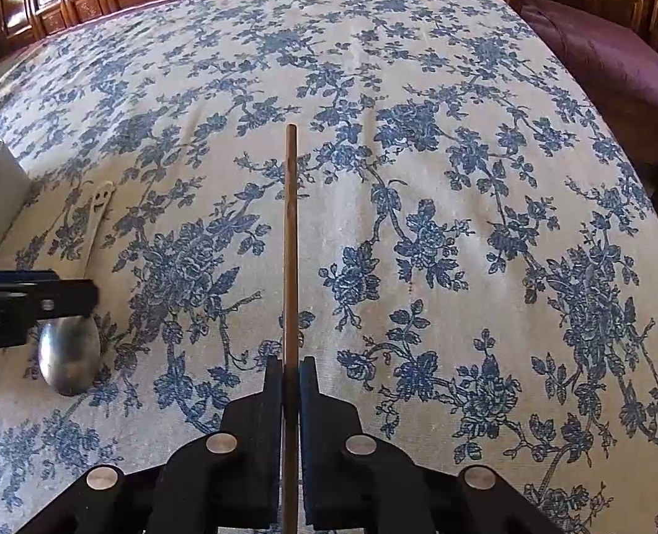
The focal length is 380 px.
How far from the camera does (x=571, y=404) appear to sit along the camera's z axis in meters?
0.14

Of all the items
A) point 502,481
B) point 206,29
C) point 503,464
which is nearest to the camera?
point 502,481

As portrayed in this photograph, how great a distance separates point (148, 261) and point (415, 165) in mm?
174

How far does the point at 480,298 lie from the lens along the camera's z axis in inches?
7.05

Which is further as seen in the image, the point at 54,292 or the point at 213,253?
the point at 213,253

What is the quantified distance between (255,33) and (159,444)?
43.4 centimetres

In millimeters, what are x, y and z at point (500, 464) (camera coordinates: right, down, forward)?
(74, 82, 134)

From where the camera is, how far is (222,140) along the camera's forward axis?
26.2 centimetres

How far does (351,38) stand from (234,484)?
41.5 centimetres

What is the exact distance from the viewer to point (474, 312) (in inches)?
6.90

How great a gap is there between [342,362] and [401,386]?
1.11 inches

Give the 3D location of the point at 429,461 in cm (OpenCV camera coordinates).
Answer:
(4.3, 7.9, 13.8)

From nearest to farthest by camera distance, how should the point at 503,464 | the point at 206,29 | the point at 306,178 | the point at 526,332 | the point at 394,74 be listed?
the point at 503,464, the point at 526,332, the point at 306,178, the point at 394,74, the point at 206,29

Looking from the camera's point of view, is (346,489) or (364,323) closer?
(346,489)

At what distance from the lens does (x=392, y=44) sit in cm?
34.6

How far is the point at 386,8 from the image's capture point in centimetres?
42.2

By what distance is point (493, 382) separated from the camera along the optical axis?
0.508 feet

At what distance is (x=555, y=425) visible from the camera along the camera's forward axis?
0.14 m

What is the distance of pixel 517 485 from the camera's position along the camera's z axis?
128mm

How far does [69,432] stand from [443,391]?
0.594 feet

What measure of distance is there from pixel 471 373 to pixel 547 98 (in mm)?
277

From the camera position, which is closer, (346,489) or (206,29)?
(346,489)

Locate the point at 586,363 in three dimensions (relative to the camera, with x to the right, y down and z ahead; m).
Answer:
(0.130, 0.046, 0.154)
